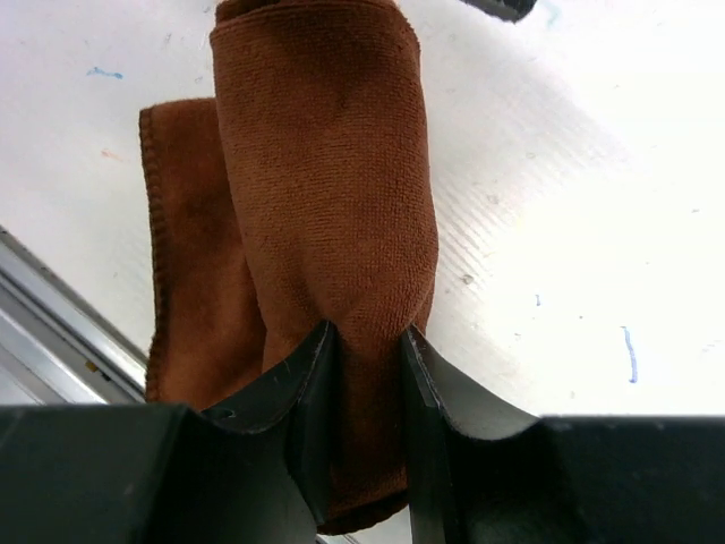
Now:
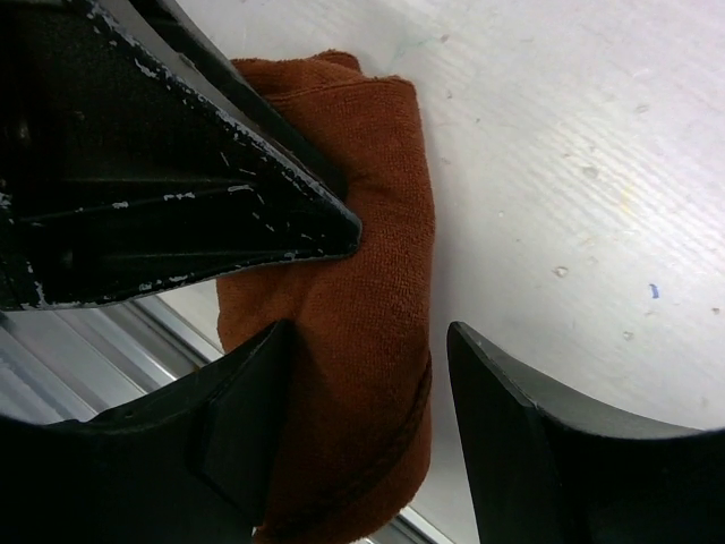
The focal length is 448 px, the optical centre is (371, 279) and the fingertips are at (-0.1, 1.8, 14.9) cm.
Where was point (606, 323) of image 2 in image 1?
[501, 325]
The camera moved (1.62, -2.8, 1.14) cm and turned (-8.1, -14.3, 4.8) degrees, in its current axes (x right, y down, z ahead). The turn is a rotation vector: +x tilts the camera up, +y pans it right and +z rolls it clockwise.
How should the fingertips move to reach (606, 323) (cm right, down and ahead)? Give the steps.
In image 1: (501, 325)
Lens distortion: small
Without the rotation = (501, 325) rotated by (8.1, 14.3, -4.8) degrees = (635, 246)
Shift in y = 246 - 323 = -77 px
Pixels from centre = 246 - 279 = -33 px
Depth = (focal length · move down - pixels from centre · move ahead) / shift = (448 · (-2.8) - (-33) · 1.14) / (-77) = (-1254.4 - (-37.62)) / (-77) = -1216.78 / (-77) = 15.8 cm
Right of the camera = (x - centre x) · depth / focal length = (606 - 371) · 15.8 / 448 = 8.3 cm
Down from the camera = (y - centre y) · depth / focal length = (323 - 279) · 15.8 / 448 = 1.6 cm
From the fingertips = (right, down, depth) - fingertips = (8.3, 1.6, 15.8) - (-0.1, 1.8, 14.9) = (8.4, -0.2, 0.9) cm
Would the fingertips close on that exact spot? no
